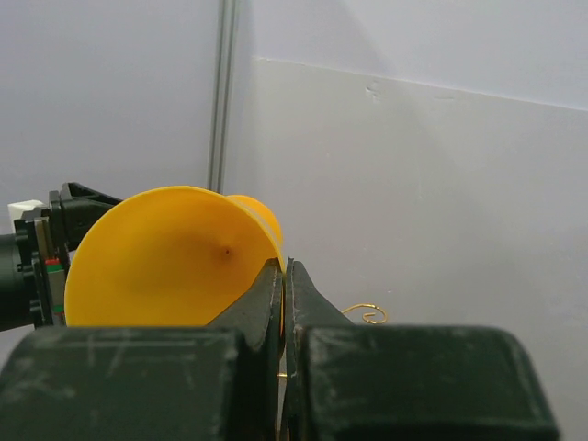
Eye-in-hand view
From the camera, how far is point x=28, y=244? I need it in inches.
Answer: Close to 7.4 inches.
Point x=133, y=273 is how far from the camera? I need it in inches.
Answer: It's roughly 6.1 inches from the lens.
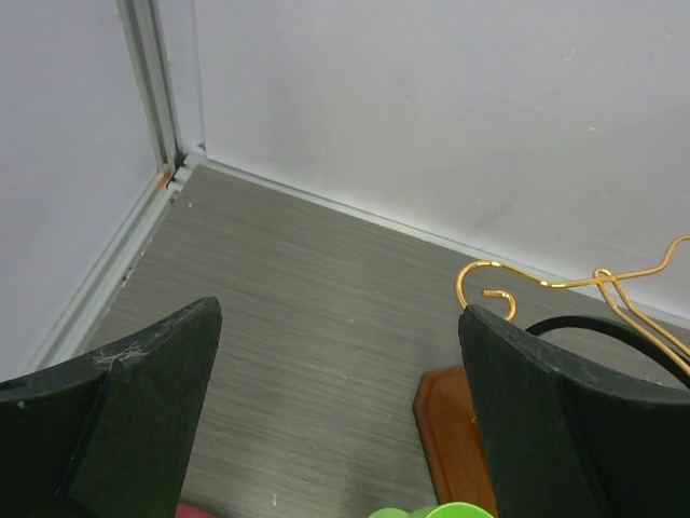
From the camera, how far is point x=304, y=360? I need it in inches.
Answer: Close to 19.4 inches.
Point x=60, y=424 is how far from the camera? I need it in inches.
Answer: It's roughly 2.6 inches from the lens.
